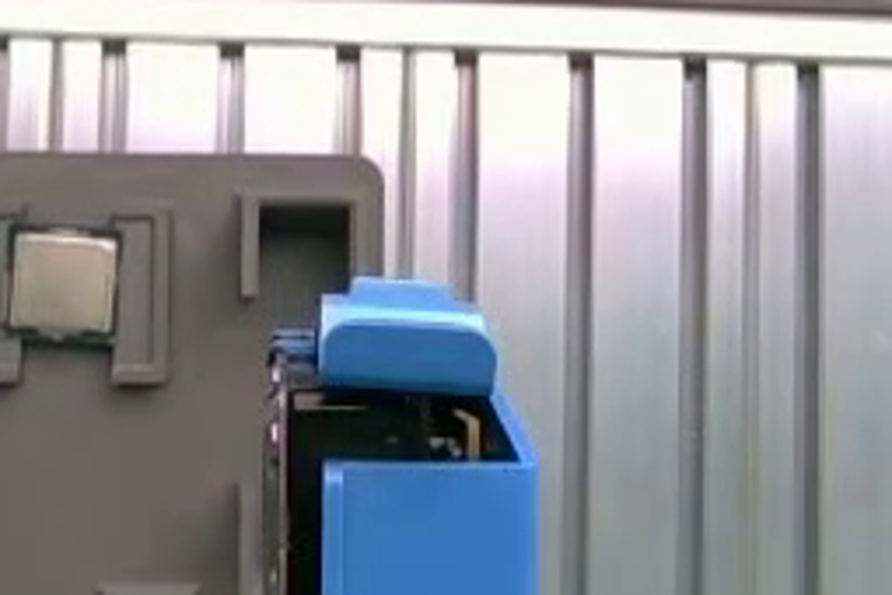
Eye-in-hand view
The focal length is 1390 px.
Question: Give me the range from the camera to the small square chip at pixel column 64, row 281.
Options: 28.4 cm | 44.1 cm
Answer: 44.1 cm

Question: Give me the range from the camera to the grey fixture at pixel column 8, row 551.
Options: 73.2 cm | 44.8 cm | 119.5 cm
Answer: 44.8 cm

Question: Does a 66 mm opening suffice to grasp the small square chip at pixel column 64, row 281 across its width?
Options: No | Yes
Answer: Yes

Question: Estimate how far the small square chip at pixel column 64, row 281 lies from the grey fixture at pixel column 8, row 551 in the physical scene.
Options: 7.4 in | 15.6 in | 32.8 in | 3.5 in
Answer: 3.5 in

